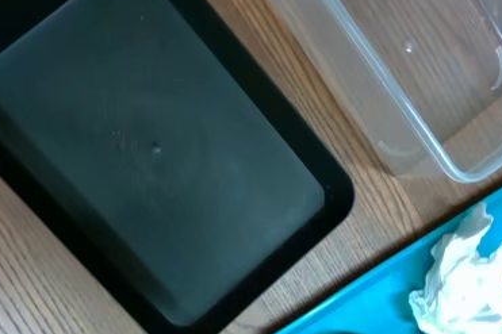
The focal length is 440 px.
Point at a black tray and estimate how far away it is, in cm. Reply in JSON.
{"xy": [126, 115], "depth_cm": 34.0}
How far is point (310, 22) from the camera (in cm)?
34.1
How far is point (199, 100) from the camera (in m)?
0.35
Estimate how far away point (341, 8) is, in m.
0.27
